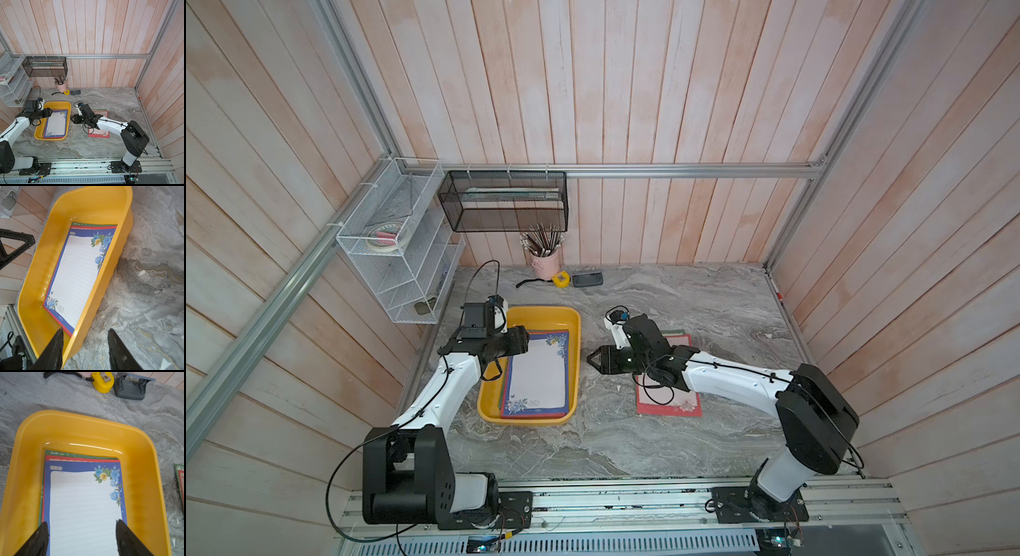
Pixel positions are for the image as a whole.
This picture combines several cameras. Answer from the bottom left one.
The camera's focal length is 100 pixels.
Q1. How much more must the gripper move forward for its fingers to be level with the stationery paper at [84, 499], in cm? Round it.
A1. The stationery paper at [84, 499]: 10 cm.

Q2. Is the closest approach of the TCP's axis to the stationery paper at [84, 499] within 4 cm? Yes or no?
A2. no

